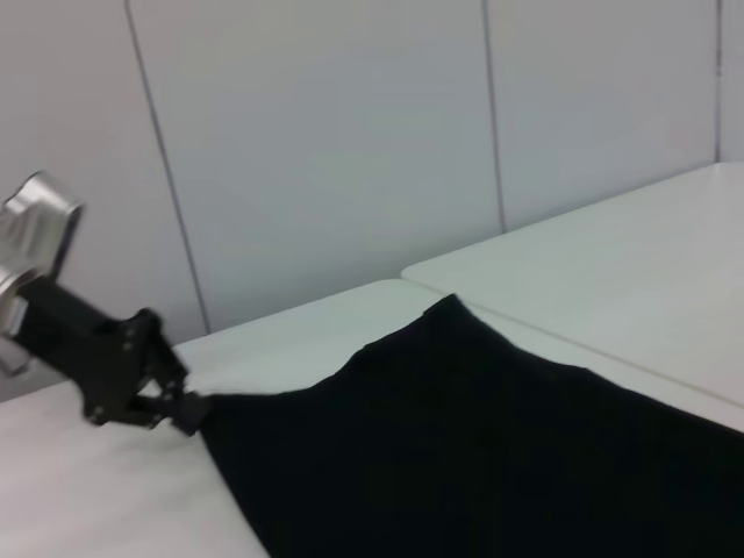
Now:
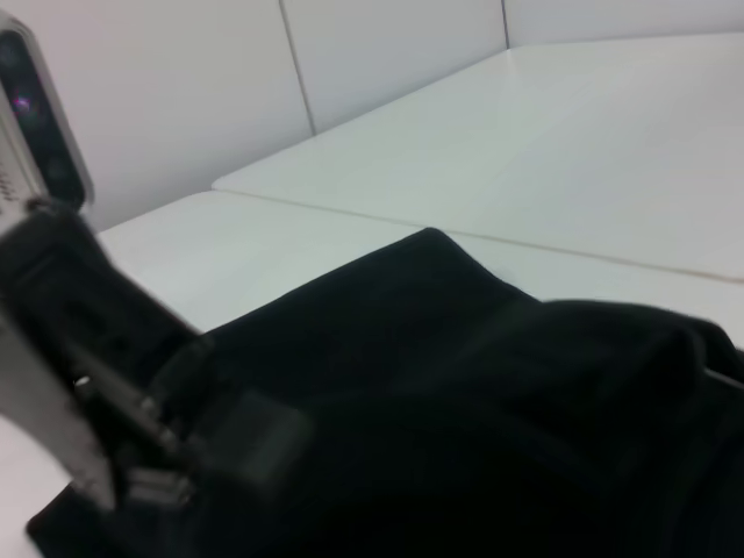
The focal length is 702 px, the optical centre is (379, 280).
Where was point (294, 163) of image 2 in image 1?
[483, 263]
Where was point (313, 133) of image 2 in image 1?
[502, 231]
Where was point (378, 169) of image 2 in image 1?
[572, 284]
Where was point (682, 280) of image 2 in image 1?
out of view
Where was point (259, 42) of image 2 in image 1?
[464, 143]
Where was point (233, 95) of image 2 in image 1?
[431, 191]
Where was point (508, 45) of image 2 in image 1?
[718, 159]
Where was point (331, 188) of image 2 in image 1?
[522, 299]
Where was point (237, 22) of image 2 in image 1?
[447, 124]
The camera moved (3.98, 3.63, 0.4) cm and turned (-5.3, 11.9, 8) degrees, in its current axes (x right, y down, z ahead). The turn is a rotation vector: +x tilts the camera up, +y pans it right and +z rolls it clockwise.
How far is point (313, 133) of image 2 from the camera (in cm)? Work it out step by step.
In image 1: (502, 231)
Lens distortion: small
Corrected for the turn = (502, 231) rotated by (5.3, -11.9, -8) degrees = (343, 160)
Disparity in x = 343 − 313 = 30 px
Pixels from centre = 343 − 379 = -36 px
Depth = (focal length × move right − pixels from centre × move ahead) ÷ disparity = (702 × 3.98 − (-36) × 0.4) ÷ 30 = (2793.96 − (-14.4)) ÷ 30 = 2808.36 ÷ 30 = 93.6 cm
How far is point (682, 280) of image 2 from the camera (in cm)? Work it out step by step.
In image 1: out of view, so can't triangulate
Estimated depth ≈ 40.2 cm
